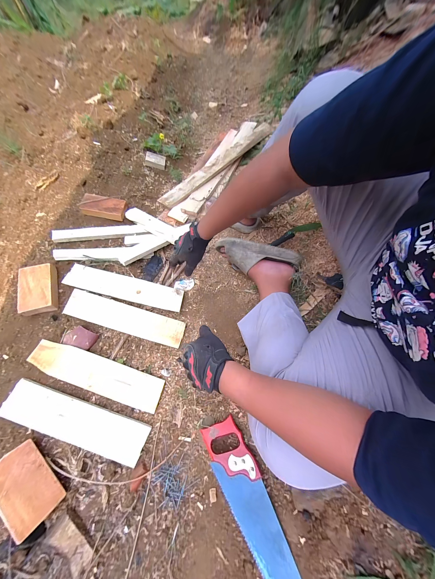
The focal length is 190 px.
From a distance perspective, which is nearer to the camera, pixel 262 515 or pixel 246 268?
pixel 262 515

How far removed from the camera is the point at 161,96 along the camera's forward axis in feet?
4.596

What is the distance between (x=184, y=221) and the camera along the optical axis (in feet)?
2.964

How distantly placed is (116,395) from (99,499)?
0.238 metres

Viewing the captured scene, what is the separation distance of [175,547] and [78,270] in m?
0.788

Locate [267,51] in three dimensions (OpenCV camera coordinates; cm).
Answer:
(43.3, -207.2, 166.6)

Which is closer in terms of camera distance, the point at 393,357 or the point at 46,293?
the point at 393,357

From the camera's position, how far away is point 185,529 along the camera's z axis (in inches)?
16.69

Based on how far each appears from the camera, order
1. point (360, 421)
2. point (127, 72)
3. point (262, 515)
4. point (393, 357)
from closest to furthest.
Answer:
point (360, 421) → point (393, 357) → point (262, 515) → point (127, 72)

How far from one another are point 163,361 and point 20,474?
0.386 m

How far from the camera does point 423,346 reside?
0.209m

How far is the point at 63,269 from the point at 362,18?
6.997ft

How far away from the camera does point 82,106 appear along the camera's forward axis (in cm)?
123.4

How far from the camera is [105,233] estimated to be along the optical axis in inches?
31.26

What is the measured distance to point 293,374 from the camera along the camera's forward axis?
374 mm

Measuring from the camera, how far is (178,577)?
38.9 centimetres

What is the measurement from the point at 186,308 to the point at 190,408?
0.317 meters

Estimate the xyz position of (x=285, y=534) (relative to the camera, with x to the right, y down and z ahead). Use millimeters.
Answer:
(136, 489, 382)

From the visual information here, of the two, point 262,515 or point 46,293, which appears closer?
point 262,515

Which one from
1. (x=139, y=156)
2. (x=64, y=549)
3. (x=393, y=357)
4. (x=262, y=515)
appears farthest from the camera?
(x=139, y=156)

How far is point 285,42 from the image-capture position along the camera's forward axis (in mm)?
1645

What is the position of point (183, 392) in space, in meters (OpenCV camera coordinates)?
(-0.100, 0.302, 0.558)

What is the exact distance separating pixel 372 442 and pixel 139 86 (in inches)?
83.93
